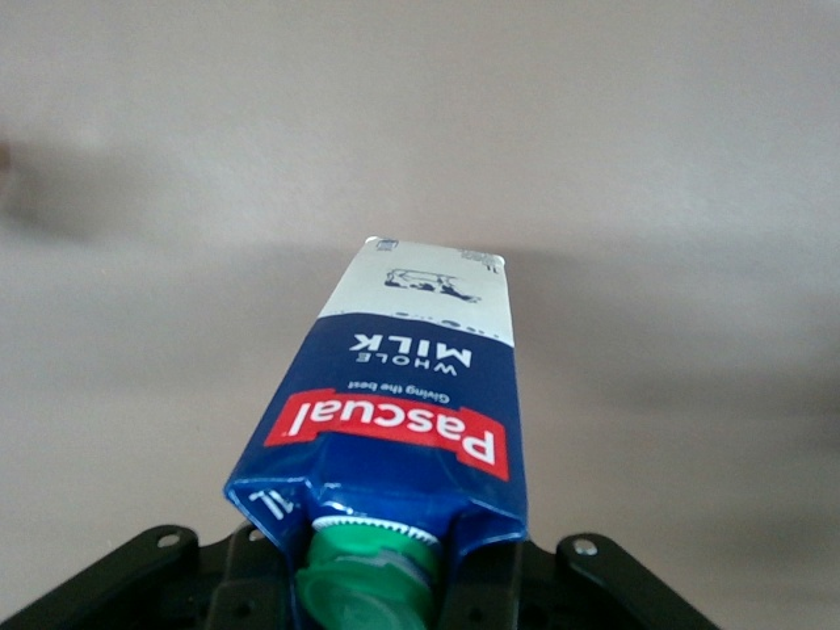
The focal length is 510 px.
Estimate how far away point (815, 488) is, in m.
0.47
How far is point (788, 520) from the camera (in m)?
0.47
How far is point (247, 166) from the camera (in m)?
0.42
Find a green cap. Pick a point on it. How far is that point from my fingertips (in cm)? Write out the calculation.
Where the fingertips would meet: pixel (392, 512), depth: about 16.4 cm
Green cap: pixel (369, 578), depth: about 9.4 cm
Ahead = object depth - fingertip depth = 9.4 - 16.4 = -7.0 cm
Right of the fingertips: about 0.0 cm
Down from the fingertips: about -1.4 cm
Straight-line distance = sqrt(ahead^2 + right^2 + down^2) = sqrt((-7.0)^2 + 0.0^2 + (-1.4)^2) = 7.1 cm
